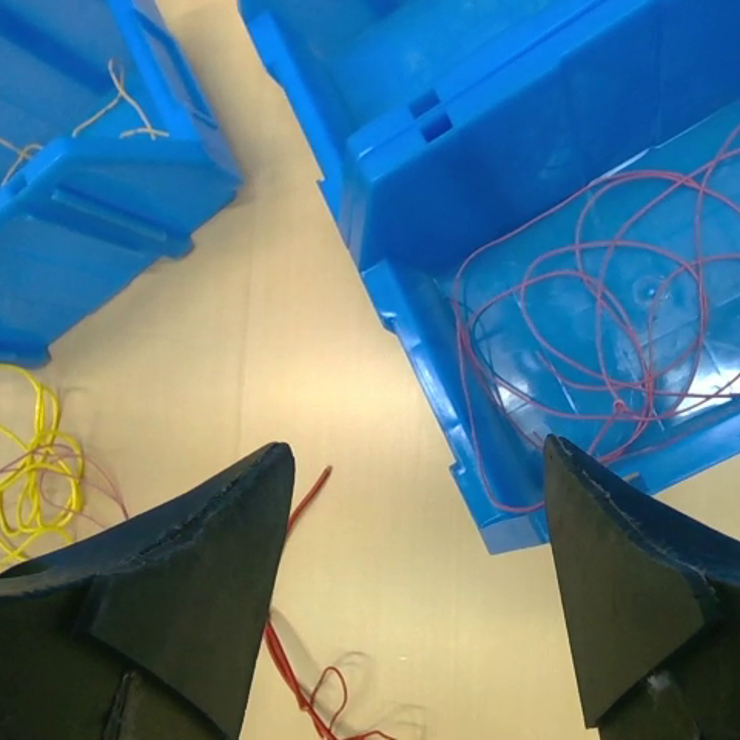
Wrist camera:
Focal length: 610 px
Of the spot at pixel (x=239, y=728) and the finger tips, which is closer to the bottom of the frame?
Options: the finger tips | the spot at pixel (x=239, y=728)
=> the spot at pixel (x=239, y=728)
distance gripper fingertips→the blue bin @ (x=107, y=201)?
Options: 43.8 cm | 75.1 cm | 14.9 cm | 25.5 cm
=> 25.5 cm
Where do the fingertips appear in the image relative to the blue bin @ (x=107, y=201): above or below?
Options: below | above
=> below
